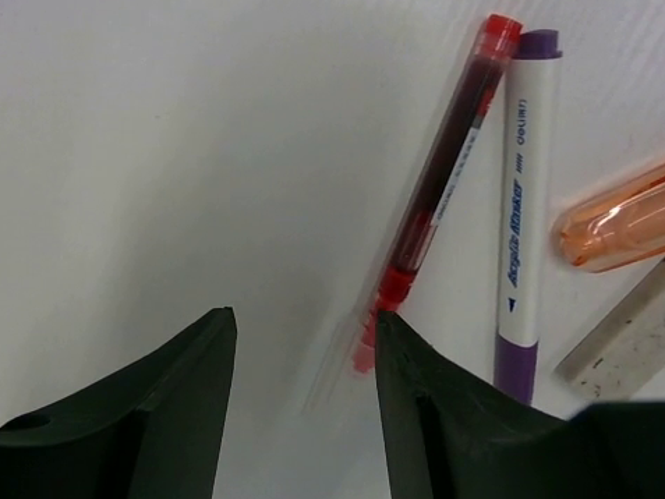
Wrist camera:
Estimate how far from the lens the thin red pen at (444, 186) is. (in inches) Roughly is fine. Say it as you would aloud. six inches
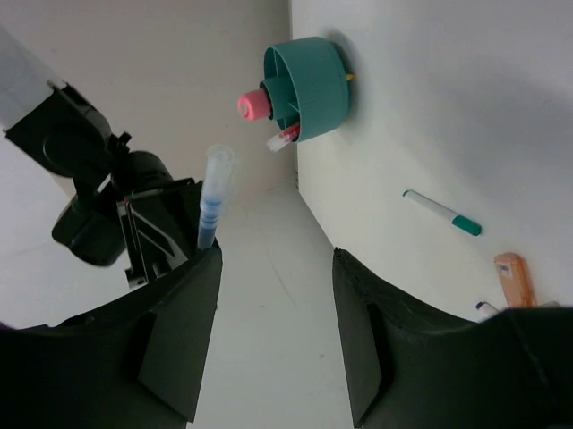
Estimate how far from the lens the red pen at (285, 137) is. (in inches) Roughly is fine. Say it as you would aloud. twenty-two inches
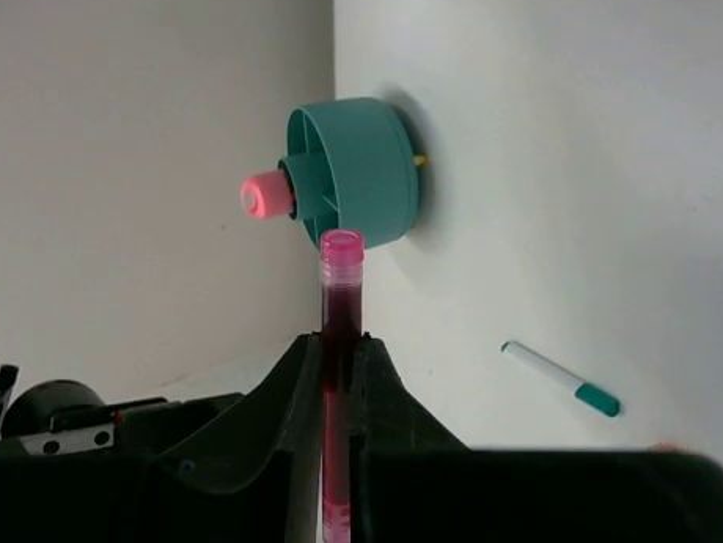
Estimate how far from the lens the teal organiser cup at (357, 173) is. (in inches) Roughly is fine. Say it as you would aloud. twenty-one inches
